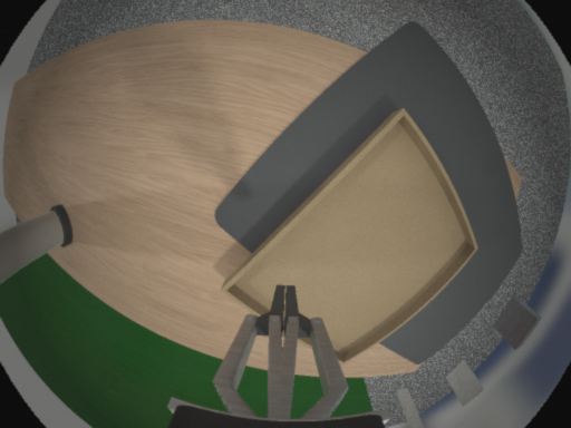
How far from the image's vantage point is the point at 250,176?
0.210 metres

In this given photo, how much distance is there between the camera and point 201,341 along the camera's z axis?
0.287 metres

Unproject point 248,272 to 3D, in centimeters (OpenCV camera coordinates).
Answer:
(-4.6, 7.3, 23.7)

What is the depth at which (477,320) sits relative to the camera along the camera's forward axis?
4.083 feet

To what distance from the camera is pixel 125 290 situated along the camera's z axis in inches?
10.41

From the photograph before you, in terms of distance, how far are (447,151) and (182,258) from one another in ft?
1.266

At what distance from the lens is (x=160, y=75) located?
6.95 inches

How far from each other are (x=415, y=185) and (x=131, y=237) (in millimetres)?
397

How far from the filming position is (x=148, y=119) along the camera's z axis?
193 mm

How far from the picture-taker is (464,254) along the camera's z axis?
22.1 cm

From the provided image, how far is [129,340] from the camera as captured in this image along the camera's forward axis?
39.3 cm

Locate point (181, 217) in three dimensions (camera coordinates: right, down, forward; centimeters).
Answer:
(-13.0, 0.5, 22.6)

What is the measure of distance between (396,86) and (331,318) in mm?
320

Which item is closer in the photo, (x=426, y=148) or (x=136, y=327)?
(x=426, y=148)

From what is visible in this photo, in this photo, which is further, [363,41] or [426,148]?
[363,41]

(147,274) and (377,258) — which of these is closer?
(377,258)

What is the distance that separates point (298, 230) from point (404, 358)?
401 mm
